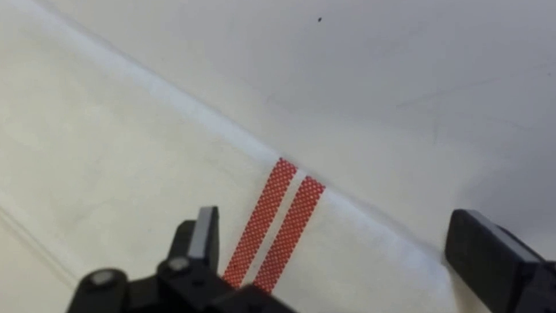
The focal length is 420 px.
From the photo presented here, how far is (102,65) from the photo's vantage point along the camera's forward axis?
0.726 ft

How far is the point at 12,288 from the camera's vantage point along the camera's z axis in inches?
11.04

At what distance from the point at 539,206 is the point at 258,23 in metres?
0.13

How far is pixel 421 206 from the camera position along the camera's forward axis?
0.541 ft

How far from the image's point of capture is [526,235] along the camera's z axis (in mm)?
151

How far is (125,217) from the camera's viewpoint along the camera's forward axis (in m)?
0.23

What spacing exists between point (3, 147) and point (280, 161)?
7.67 inches

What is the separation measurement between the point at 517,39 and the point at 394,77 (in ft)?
0.13

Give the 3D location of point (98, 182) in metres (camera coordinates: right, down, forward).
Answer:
(-0.101, 0.015, 0.231)

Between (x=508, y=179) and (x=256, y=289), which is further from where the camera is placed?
(x=508, y=179)

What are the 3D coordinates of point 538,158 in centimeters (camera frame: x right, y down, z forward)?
(8.8, 0.1, 14.8)

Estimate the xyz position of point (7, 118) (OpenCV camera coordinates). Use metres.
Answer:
(-0.172, -0.024, 0.259)

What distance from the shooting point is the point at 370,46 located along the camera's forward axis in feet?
0.55

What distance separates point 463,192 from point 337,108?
0.06 m

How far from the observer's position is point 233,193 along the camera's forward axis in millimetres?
196

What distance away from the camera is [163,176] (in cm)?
21.2

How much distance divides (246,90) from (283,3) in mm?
39

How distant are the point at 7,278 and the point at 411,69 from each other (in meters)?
0.29

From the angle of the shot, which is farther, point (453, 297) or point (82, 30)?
point (82, 30)

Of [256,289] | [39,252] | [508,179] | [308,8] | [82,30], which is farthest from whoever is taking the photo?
[39,252]

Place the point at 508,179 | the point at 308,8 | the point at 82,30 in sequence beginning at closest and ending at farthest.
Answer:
1. the point at 508,179
2. the point at 308,8
3. the point at 82,30

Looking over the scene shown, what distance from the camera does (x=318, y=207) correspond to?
0.588 ft

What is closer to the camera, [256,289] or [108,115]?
[256,289]
